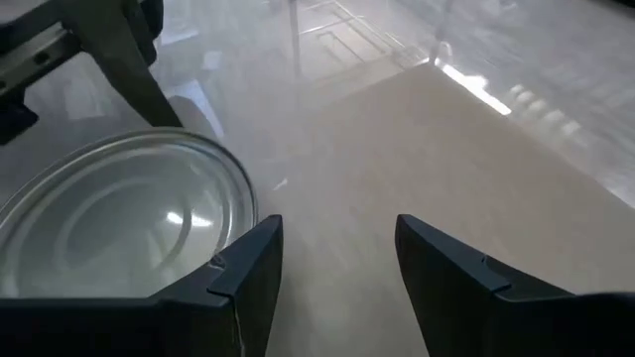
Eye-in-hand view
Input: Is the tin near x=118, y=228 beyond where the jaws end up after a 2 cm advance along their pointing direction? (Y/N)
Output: N
